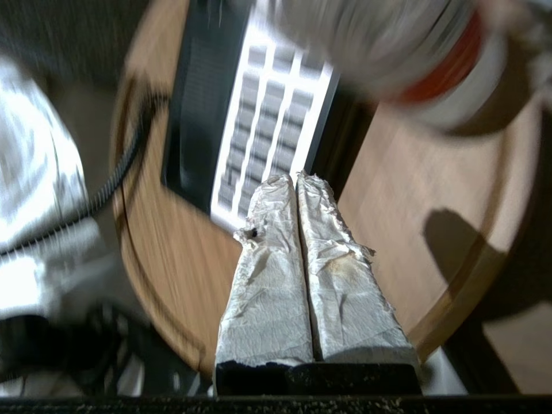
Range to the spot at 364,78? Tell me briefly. It's roughly 5.6 inches from the lens.
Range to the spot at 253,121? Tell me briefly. It's roughly 9.9 inches from the lens.
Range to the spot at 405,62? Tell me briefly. It's roughly 5.1 inches from the lens.
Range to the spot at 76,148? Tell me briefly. It's roughly 21.1 inches from the lens.
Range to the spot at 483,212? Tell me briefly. It's roughly 8.2 inches from the lens.
